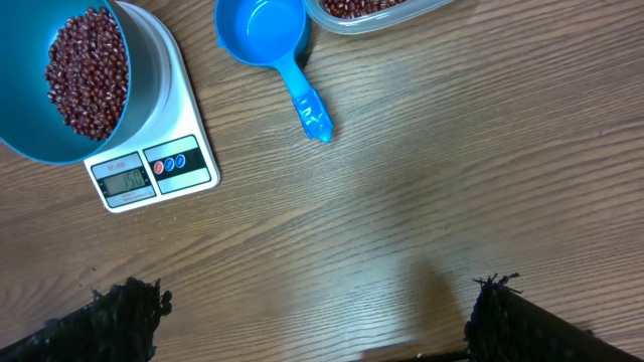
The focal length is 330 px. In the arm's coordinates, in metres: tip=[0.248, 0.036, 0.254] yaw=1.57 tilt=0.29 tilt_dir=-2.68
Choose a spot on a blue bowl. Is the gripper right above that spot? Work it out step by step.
Blue bowl: at (34, 132)
Spot straight below the gripper: (353, 172)
Gap right in the image ≈ -0.307 m
Gap up in the image ≈ 0.042 m
Image right, in the arm's axes = (cos(yaw), sin(yaw)) = (cos(1.57), sin(1.57)) = (0.001, 1.000)
Image up, in the arm's axes = (-sin(yaw), cos(yaw)) = (-1.000, 0.001)
Move = gap right × image right + gap up × image up = -0.307 × (0.001, 1.000) + 0.042 × (-1.000, 0.001) = (-0.042, -0.307) m
Target = tip + move = (0.248, 0.036) + (-0.042, -0.307) = (0.206, -0.271) m
Length of the move = √((-0.042)² + (-0.307)²) = 0.310 m
Lined up (within 0.02 m)? 0.310 ≥ 0.02, so no
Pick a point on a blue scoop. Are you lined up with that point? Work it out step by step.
Blue scoop: at (263, 26)
Spot straight below the gripper: (353, 172)
Gap right in the image ≈ -0.097 m
Gap up in the image ≈ 0.151 m
Image right, in the arm's axes = (cos(yaw), sin(yaw)) = (cos(1.57), sin(1.57)) = (0.001, 1.000)
Image up, in the arm's axes = (-sin(yaw), cos(yaw)) = (-1.000, 0.001)
Move = gap right × image right + gap up × image up = -0.097 × (0.001, 1.000) + 0.151 × (-1.000, 0.001) = (-0.151, -0.097) m
Target = tip + move = (0.248, 0.036) + (-0.151, -0.097) = (0.097, -0.061) m
Length of the move = √((-0.151)² + (-0.097)²) = 0.179 m
Lined up (within 0.02 m)? 0.179 ≥ 0.02, so no
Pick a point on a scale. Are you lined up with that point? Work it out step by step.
Scale: at (159, 167)
Spot straight below the gripper: (353, 172)
Gap right in the image ≈ -0.216 m
Gap up in the image ≈ 0.002 m
Image right, in the arm's axes = (cos(yaw), sin(yaw)) = (cos(1.57), sin(1.57)) = (0.001, 1.000)
Image up, in the arm's axes = (-sin(yaw), cos(yaw)) = (-1.000, 0.001)
Move = gap right × image right + gap up × image up = -0.216 × (0.001, 1.000) + 0.002 × (-1.000, 0.001) = (-0.002, -0.216) m
Target = tip + move = (0.248, 0.036) + (-0.002, -0.216) = (0.246, -0.180) m
Length of the move = √((-0.002)² + (-0.216)²) = 0.216 m
Lined up (within 0.02 m)? 0.216 ≥ 0.02, so no
